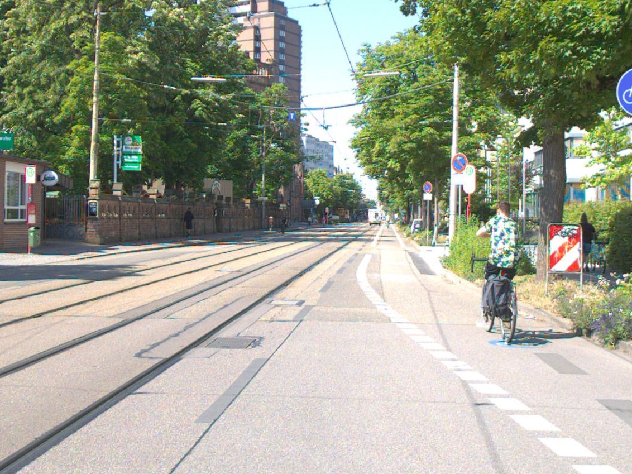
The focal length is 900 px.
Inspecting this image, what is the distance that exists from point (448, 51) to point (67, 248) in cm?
2380

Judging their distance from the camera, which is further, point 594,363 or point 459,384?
point 594,363

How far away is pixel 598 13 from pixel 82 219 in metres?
41.4

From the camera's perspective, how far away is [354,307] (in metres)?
15.1

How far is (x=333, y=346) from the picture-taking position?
10505mm

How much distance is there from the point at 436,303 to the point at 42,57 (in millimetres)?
43509

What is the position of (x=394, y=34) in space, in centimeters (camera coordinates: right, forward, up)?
(519, 5958, 1278)

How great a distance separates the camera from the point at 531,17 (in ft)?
40.8

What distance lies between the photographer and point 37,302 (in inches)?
608

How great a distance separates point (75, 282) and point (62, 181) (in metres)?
21.9

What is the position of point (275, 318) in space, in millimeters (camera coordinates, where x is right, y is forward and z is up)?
(-602, 13431, -1151)

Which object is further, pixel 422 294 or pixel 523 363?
pixel 422 294

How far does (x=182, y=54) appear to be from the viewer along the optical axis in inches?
2610

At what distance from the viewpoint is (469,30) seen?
17323 mm

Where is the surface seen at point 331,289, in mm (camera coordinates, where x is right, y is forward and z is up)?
(326, 18638, -1032)

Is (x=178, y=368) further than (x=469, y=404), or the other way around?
(x=178, y=368)

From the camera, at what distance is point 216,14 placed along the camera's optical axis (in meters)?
69.4

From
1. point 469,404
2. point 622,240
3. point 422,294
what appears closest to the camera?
point 469,404

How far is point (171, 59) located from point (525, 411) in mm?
51801

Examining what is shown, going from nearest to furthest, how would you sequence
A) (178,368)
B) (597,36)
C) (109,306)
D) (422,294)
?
(178,368) < (597,36) < (109,306) < (422,294)

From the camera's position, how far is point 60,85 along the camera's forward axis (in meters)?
52.7

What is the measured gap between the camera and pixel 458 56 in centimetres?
2018

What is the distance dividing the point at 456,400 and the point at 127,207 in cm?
4060
